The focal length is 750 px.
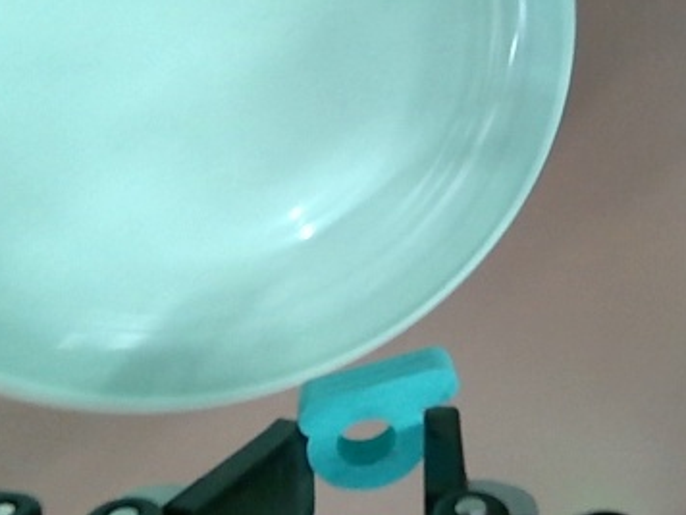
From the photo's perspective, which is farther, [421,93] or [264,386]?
[264,386]

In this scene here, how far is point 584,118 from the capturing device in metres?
0.245

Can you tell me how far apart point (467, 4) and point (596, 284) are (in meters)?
0.141

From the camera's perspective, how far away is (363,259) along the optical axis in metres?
0.246

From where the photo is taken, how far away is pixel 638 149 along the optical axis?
0.260m

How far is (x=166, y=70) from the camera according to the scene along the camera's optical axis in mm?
198

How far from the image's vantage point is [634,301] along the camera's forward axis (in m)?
0.309

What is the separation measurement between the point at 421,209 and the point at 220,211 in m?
0.063

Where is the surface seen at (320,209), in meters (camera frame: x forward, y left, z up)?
(0.235, 0.007, 0.015)

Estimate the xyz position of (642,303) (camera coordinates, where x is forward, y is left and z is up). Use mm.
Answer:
(311, -128, -20)

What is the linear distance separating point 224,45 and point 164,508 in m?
0.120

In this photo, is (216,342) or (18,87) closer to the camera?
(18,87)

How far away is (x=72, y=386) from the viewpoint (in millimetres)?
234

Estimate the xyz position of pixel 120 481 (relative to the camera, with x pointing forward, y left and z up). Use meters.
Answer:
(0.293, 0.081, -0.082)

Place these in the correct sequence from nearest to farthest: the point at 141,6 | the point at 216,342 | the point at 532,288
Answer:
the point at 141,6, the point at 216,342, the point at 532,288

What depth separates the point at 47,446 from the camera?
10.73 inches

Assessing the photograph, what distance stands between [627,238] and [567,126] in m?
0.064

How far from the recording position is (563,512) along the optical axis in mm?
393

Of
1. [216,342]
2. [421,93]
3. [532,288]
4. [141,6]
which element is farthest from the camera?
[532,288]

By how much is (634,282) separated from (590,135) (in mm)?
81

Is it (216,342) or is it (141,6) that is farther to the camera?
(216,342)

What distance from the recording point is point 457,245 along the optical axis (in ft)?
0.798
